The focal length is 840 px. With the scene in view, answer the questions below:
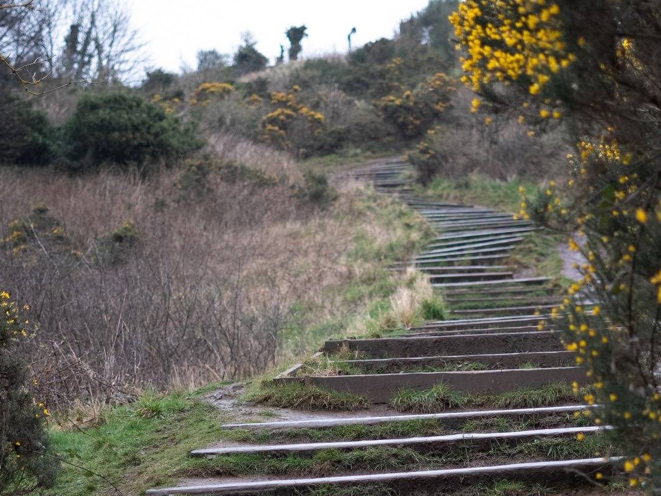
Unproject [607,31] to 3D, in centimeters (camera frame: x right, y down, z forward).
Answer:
(108, -84, 320)

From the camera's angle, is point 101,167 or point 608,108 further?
point 101,167

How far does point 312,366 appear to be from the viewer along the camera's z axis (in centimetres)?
804

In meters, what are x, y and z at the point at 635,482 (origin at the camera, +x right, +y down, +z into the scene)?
(1.17, 0.90, 3.17)

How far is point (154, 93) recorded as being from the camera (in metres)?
36.3

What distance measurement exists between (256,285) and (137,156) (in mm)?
9745

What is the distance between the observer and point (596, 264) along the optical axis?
339 centimetres

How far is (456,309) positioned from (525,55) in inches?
347

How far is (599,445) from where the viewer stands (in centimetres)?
450

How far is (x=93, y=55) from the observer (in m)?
31.6

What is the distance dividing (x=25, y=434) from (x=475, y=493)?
2872mm

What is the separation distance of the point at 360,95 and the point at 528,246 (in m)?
24.9

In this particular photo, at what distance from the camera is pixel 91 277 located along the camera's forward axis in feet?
43.4

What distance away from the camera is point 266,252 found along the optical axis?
1818cm

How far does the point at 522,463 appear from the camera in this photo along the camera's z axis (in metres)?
5.30

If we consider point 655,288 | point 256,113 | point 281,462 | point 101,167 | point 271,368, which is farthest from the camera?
point 256,113

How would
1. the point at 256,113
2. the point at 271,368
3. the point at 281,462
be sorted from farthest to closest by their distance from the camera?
the point at 256,113, the point at 271,368, the point at 281,462

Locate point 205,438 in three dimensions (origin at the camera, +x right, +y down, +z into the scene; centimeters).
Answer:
(-95, 146, 652)

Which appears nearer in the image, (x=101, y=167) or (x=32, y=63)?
(x=32, y=63)

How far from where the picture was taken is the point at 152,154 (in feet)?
78.3

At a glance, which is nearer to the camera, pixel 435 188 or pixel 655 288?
pixel 655 288

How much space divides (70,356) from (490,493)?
17.5 ft

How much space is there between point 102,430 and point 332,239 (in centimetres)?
1240
